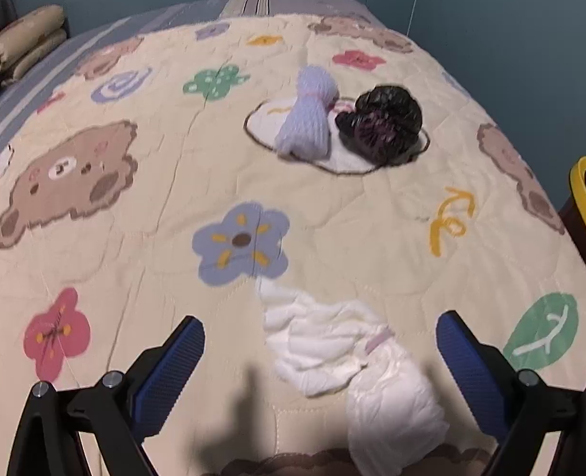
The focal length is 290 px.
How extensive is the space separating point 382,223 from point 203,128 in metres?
0.220

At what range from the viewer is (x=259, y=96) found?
1.106ft

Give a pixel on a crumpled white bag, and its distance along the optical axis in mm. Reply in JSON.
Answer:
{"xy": [344, 369], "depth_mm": 148}

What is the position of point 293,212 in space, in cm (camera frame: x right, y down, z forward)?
(0.1, -2.0, 23.5)

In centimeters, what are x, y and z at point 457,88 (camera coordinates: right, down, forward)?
(26.1, -24.4, 37.7)

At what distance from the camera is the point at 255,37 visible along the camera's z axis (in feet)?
1.484

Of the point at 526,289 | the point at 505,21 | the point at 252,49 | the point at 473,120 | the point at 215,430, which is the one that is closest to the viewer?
the point at 215,430

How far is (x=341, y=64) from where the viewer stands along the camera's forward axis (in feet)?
1.270

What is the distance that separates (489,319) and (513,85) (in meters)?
0.872

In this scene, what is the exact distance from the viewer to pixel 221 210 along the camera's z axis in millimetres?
238

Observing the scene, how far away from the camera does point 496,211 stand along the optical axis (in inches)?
8.88

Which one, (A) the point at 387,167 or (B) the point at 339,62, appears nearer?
(A) the point at 387,167

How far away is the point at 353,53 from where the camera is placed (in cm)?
41.3

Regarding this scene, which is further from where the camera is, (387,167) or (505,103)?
(505,103)

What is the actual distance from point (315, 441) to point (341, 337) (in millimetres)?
63

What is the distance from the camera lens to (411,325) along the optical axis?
0.570ft

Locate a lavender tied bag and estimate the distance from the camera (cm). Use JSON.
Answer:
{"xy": [308, 116], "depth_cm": 25.9}

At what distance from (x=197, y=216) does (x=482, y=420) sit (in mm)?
233

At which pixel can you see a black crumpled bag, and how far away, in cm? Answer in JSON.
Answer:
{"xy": [382, 121], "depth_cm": 24.2}

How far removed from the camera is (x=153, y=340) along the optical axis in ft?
0.558
